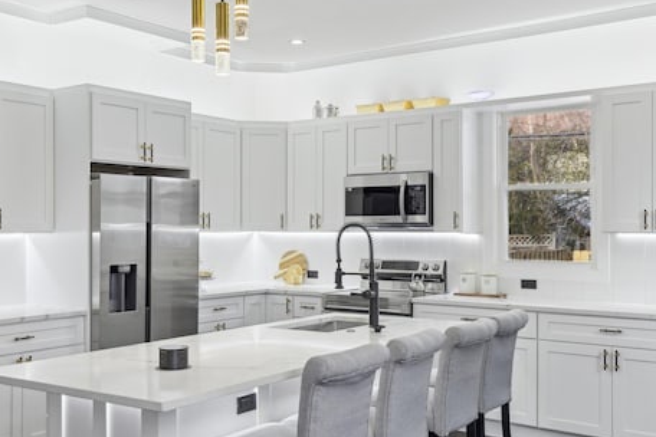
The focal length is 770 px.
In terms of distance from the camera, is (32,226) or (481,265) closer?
(32,226)

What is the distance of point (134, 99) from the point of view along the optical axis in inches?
213

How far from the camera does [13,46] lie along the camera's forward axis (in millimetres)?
5249

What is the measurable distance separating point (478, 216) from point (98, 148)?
2943mm

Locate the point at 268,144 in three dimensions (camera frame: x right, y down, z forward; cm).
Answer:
(-53, -66, 685)

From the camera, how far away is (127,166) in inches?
217

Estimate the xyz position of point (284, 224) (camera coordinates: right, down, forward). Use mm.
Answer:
(-391, 57, 6860)

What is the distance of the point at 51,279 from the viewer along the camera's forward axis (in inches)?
205

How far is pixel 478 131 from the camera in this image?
6.20 metres

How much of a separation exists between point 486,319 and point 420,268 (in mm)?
2668

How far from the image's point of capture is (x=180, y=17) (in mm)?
5548

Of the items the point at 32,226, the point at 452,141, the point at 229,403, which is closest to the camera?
the point at 229,403

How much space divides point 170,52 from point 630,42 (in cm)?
350

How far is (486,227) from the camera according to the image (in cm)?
612

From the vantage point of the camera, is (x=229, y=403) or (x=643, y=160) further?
(x=643, y=160)

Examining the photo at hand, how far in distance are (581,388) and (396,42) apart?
9.95 feet

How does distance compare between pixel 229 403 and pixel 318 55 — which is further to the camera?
pixel 318 55

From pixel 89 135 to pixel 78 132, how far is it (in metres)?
0.10

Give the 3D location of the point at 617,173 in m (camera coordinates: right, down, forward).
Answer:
(1.95, -0.31, 5.37)

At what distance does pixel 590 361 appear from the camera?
16.8 ft

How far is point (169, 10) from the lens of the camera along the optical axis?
17.6 ft

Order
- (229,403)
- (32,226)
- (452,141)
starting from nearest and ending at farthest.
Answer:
(229,403)
(32,226)
(452,141)

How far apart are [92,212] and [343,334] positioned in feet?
6.65
